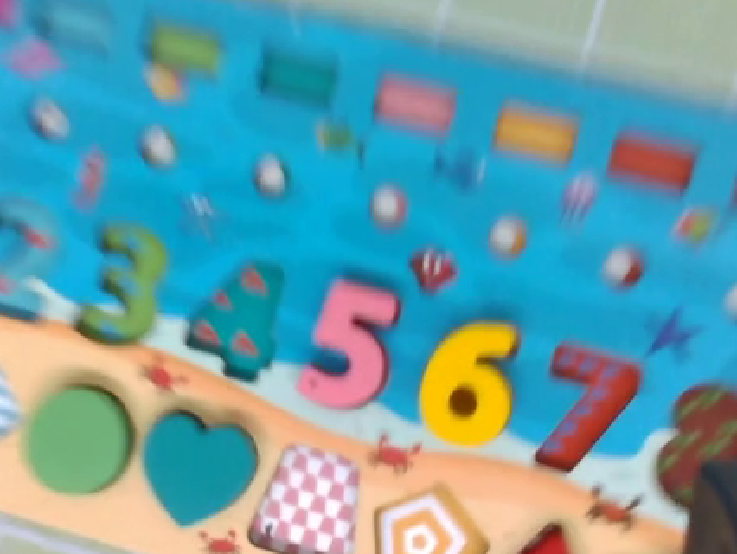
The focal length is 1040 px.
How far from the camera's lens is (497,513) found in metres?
0.346

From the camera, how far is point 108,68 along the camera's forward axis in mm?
355

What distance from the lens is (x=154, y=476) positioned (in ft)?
1.143

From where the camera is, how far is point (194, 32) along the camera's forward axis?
0.355m

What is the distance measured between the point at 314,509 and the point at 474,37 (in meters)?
0.168

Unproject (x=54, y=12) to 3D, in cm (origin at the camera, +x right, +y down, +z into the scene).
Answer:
(-10.9, -9.2, 35.9)

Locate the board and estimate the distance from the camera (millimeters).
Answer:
(310, 167), 349 millimeters

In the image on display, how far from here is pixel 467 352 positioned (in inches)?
13.49

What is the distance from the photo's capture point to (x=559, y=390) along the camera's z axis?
0.345 m

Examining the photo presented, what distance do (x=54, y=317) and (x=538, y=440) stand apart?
168 millimetres

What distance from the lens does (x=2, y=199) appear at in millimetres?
357

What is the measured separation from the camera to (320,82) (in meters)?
0.352

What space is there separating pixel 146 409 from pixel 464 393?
107 mm

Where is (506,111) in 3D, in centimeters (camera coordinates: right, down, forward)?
(4.6, -5.5, 34.9)

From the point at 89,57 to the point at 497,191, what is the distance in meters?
0.147
